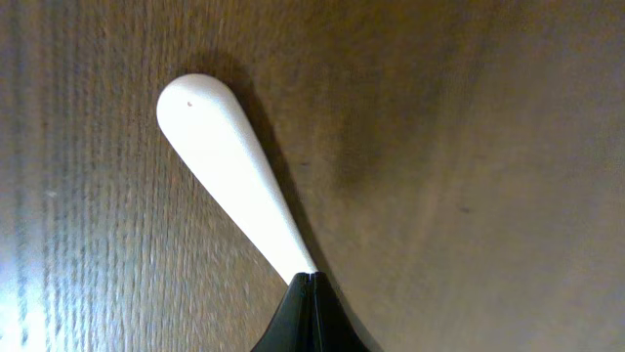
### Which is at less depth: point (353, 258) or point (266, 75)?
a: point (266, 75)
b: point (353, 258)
a

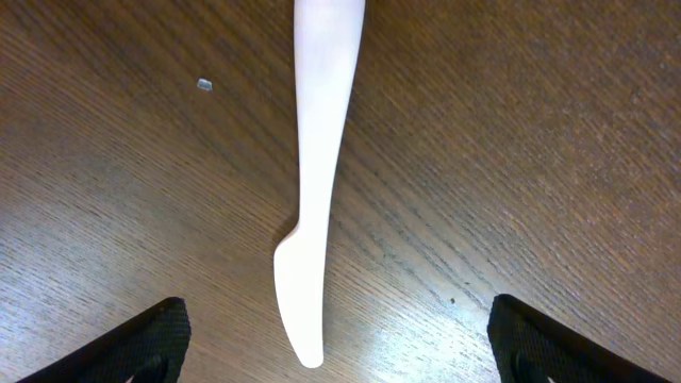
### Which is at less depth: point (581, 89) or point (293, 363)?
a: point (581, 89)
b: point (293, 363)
a

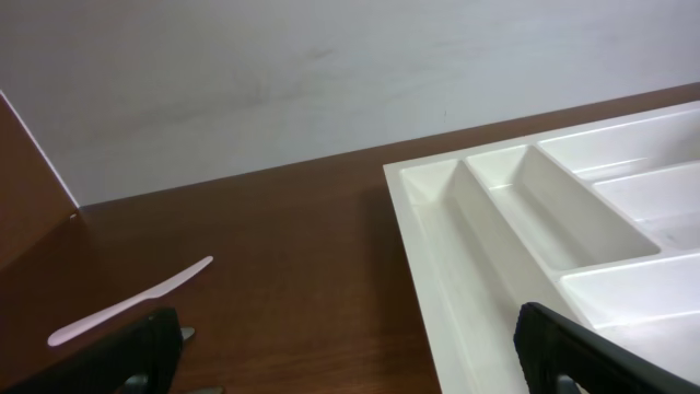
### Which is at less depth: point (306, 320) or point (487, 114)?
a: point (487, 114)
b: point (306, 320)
b

